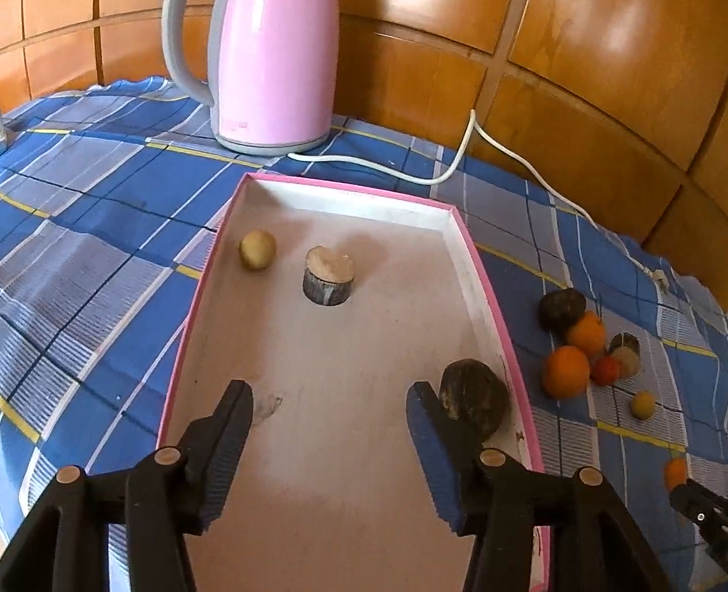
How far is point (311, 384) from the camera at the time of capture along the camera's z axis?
0.188 metres

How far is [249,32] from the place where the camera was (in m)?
0.250

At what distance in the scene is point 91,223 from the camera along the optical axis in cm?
23.5

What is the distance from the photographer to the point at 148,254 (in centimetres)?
22.7

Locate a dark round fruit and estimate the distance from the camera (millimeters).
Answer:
[477, 397], 177 millimeters

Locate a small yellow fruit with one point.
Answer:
[258,250]

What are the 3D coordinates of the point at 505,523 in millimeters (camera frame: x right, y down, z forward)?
(30, 45, 56)

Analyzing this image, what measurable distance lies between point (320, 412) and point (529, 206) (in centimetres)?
38.3

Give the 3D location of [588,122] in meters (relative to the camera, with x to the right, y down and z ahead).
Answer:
(0.338, -0.250, 0.393)

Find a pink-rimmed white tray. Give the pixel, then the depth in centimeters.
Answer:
(475, 265), 25.5 centimeters

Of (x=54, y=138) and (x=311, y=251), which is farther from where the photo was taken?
(x=54, y=138)

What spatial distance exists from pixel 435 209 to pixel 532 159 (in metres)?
0.288

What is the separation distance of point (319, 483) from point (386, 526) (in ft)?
0.132

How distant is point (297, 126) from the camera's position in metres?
0.338

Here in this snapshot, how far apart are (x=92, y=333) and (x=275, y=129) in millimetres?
266

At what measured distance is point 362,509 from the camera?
0.149m

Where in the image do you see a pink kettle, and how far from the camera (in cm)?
(274, 46), 26.5 cm

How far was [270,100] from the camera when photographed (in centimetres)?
30.5

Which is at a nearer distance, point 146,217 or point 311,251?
point 311,251

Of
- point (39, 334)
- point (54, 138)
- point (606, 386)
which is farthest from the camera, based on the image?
point (54, 138)

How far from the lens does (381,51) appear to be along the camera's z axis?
408 mm
